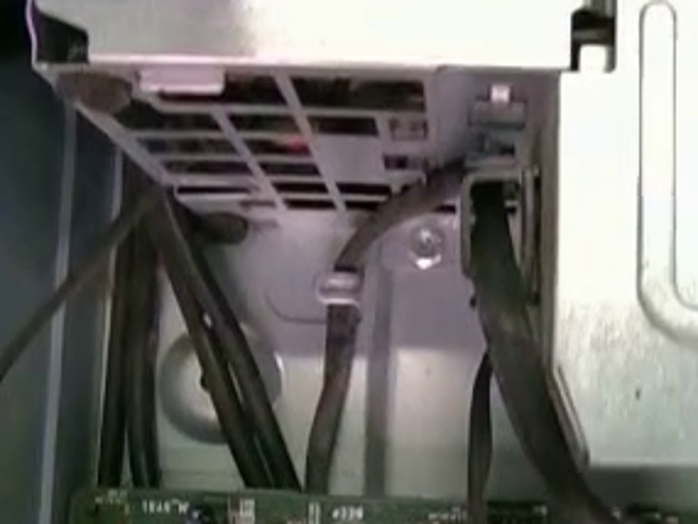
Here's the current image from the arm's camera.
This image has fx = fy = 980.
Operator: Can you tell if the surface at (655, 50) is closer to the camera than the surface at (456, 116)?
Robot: yes
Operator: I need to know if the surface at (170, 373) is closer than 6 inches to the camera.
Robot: no
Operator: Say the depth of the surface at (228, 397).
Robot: about 8.6 inches
